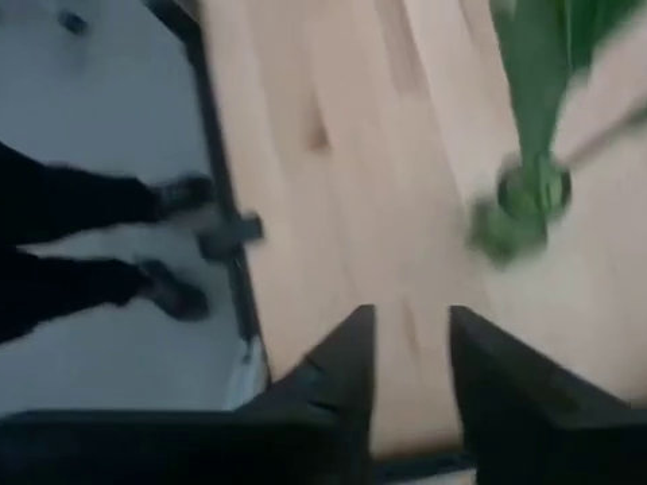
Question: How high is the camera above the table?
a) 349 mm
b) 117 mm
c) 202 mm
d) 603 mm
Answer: a)

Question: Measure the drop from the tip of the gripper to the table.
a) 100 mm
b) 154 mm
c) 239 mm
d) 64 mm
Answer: c)

